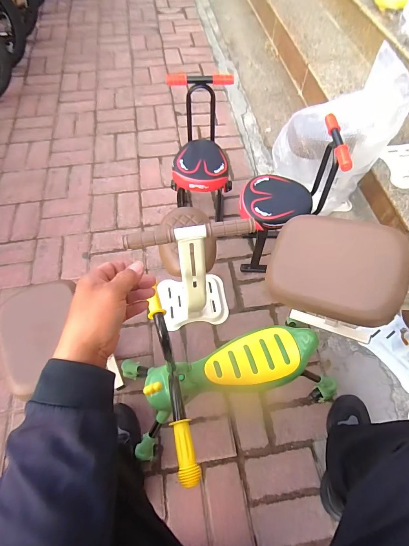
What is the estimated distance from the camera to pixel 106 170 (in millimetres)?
1294

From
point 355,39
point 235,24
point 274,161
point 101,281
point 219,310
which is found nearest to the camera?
point 101,281

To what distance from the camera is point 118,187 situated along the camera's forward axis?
1244mm

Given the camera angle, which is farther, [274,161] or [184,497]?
[274,161]

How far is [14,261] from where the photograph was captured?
3.594 ft

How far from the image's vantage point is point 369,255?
1.721ft

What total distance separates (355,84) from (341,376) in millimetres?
1292

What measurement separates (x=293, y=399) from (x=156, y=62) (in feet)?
5.970

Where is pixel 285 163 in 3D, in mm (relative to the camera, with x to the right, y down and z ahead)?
(290, -389, 1072)

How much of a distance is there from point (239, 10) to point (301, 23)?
0.617 metres

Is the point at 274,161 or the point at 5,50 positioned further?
the point at 5,50

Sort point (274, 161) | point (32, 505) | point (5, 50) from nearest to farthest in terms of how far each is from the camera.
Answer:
point (32, 505)
point (274, 161)
point (5, 50)

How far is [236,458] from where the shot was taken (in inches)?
30.96

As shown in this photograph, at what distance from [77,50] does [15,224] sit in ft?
4.111

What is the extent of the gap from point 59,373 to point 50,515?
0.121m

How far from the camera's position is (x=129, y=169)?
129.5 cm

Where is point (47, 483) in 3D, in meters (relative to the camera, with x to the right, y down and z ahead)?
(-0.143, 0.192, 0.274)

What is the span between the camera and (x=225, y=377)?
66.7cm

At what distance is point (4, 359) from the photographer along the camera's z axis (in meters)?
0.636

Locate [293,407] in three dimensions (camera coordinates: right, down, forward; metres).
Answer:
(0.249, 0.380, 0.844)

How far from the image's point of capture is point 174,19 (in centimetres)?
196.6

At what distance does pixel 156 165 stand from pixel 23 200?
0.560 meters

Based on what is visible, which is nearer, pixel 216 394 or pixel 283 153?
pixel 216 394
